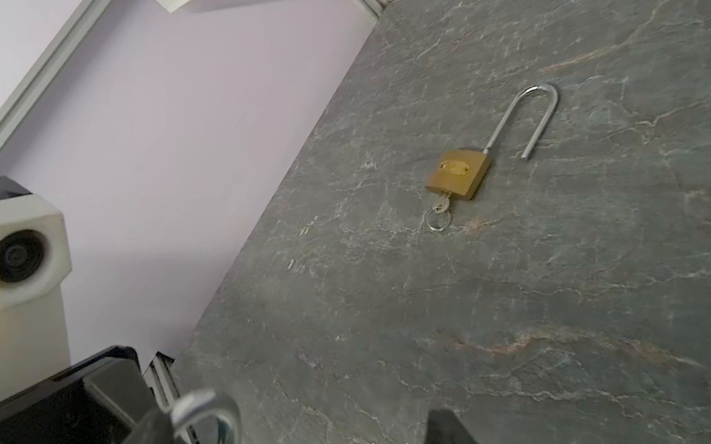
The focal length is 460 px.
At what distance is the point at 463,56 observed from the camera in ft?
1.904

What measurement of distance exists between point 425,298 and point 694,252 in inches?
7.68

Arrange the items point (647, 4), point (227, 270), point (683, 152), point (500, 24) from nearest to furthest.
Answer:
1. point (683, 152)
2. point (647, 4)
3. point (500, 24)
4. point (227, 270)

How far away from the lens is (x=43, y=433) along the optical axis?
16.6 centimetres

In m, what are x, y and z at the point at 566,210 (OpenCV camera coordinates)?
(0.160, -0.011, 0.382)

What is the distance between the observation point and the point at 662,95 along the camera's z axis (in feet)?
1.225

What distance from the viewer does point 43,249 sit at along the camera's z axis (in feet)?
0.518

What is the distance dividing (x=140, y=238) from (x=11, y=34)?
33.2 centimetres

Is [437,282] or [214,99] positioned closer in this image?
[437,282]

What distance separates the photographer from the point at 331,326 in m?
0.505

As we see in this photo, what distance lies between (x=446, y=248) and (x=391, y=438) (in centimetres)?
15.9

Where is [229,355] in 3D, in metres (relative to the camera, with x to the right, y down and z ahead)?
(-0.171, 0.165, 0.617)

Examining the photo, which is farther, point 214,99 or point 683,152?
point 214,99

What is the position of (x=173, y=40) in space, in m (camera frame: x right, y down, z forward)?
(-0.294, -0.276, 0.691)

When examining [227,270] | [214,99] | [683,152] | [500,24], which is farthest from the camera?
[227,270]

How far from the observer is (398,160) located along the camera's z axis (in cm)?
56.9

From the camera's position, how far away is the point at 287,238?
0.662m

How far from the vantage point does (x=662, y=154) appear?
1.155 ft

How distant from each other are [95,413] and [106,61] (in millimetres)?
617

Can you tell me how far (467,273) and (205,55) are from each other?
0.549 metres

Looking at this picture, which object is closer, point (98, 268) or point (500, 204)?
point (500, 204)

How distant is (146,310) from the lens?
731 mm

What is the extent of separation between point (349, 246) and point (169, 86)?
1.317 ft
